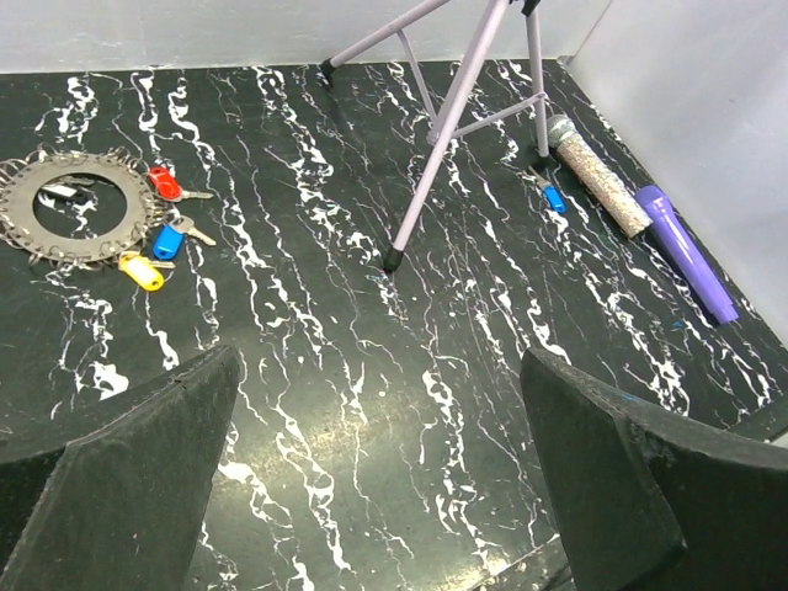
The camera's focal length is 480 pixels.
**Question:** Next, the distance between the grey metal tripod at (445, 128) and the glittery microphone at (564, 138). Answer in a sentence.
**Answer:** It's about 33.3 centimetres.

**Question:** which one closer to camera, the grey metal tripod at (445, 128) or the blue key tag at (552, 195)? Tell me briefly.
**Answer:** The grey metal tripod, by the look of it.

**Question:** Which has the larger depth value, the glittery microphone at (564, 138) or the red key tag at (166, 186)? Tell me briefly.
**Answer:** Probably the glittery microphone.

